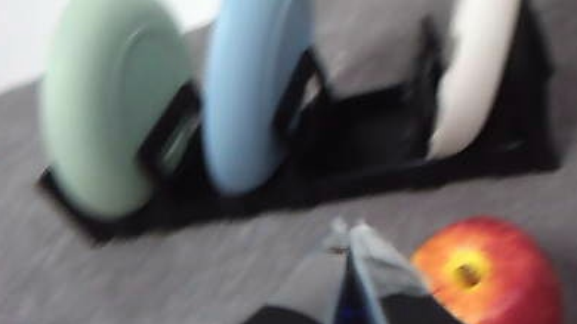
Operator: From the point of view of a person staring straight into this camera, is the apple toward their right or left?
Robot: left
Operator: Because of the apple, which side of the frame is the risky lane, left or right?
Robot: right
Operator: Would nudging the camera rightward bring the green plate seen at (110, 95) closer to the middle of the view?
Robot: no
